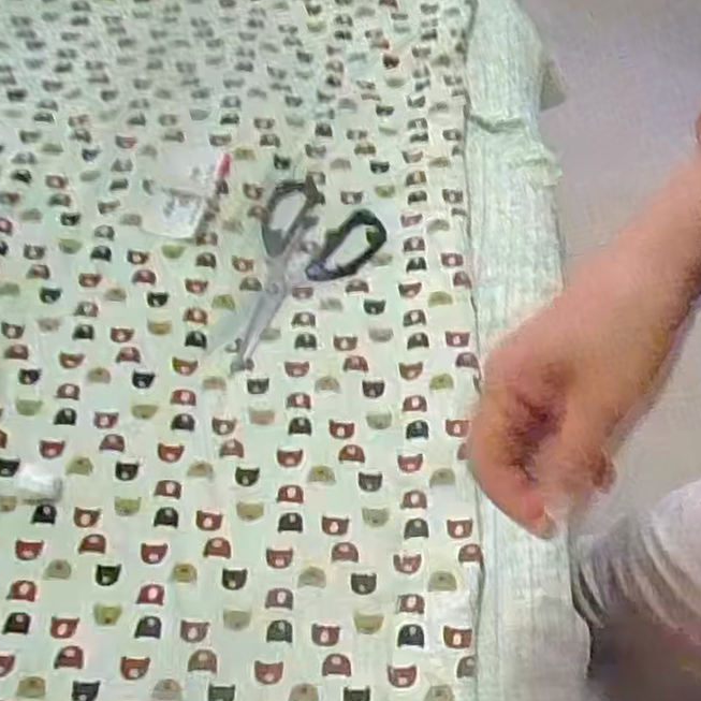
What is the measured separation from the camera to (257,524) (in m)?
0.557

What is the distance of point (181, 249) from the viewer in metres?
0.653

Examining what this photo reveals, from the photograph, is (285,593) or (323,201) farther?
(323,201)

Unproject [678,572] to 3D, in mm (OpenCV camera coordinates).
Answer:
(242, 163, 583)

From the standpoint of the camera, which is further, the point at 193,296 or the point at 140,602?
the point at 193,296

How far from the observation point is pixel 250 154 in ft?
2.263

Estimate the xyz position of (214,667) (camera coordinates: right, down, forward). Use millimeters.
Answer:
(-87, 203, 516)

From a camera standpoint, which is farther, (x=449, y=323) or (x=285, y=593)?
(x=449, y=323)

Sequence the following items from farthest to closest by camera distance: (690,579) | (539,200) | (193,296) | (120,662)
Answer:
(539,200)
(193,296)
(690,579)
(120,662)

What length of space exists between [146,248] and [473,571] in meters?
0.360

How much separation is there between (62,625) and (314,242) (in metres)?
0.344

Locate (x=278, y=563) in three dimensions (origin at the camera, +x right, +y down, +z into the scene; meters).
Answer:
(-0.049, 0.145, 0.546)

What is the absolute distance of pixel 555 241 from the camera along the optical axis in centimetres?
71.1

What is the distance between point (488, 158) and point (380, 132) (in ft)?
0.332

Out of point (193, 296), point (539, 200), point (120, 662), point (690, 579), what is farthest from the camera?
point (539, 200)

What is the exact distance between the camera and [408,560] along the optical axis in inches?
21.69

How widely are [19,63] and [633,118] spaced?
1.354 metres

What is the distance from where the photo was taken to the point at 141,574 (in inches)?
21.28

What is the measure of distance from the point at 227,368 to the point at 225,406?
0.107 ft

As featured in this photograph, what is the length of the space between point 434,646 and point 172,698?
169 millimetres

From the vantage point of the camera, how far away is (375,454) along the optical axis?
0.585 m

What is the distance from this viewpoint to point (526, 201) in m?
0.712

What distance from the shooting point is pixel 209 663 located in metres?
0.517
